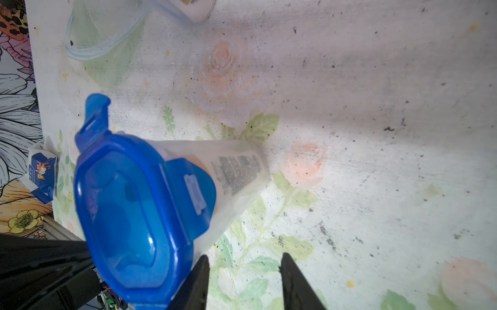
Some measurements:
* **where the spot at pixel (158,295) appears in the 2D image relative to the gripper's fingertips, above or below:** below
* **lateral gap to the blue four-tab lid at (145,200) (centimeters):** left 4
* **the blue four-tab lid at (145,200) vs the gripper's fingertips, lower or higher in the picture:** higher
